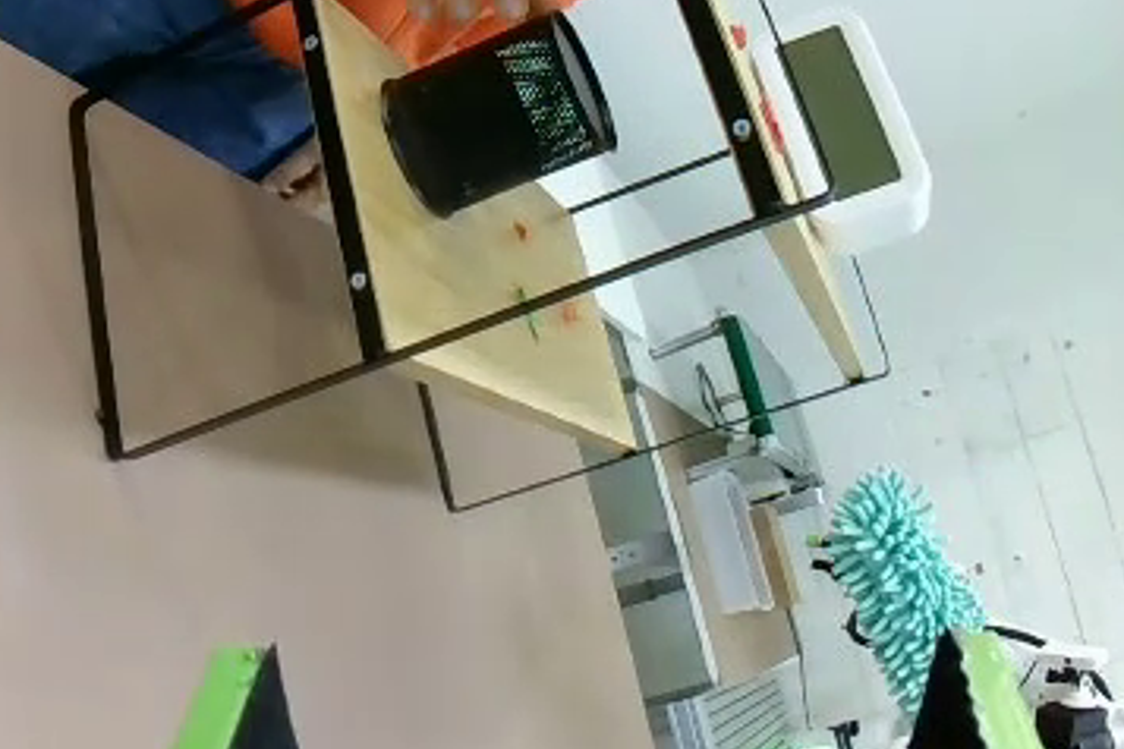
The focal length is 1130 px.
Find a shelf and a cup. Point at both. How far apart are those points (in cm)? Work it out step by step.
Shelf: at (398, 253), depth ≈ 55.7 cm
Cup: at (495, 114), depth ≈ 60.3 cm
Offset in the image plane ≈ 9.5 cm
Depth offset = 60.3 - 55.7 = 4.6 cm
Total distance = sqrt(offset in the image plane^2 + depth offset^2) = sqrt(9.5^2 + 4.6^2) = 10.6 cm
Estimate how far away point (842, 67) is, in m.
0.606
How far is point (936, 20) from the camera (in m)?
3.460
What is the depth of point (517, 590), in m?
1.074
